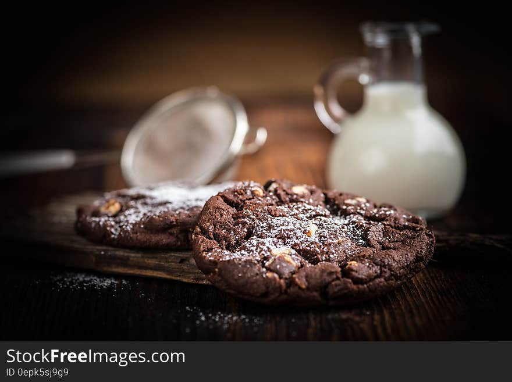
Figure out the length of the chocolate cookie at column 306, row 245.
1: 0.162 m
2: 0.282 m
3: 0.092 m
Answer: 3
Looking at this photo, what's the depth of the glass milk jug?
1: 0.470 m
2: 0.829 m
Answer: 1
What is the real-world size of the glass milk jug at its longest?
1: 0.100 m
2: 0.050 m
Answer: 1
